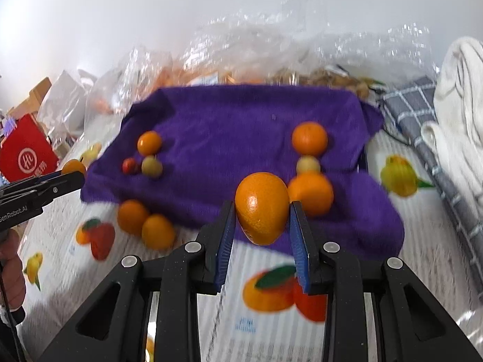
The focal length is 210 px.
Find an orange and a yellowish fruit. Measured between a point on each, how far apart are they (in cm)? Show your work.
Orange: pixel (262, 208), depth: about 10.8 cm
Yellowish fruit: pixel (308, 165), depth: about 20.8 cm
Gap in the image plane: about 4.8 cm
Depth gap = 20.8 - 10.8 = 10.0 cm
Distance = sqrt(gap in the image plane^2 + depth gap^2) = sqrt(4.8^2 + 10.0^2) = 11.1 cm
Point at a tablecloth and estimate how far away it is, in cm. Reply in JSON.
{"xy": [222, 315], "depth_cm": 13.6}
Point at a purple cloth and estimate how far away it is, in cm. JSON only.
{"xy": [244, 125], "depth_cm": 29.2}
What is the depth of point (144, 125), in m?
0.304
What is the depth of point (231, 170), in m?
0.238
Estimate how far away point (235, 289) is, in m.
0.153
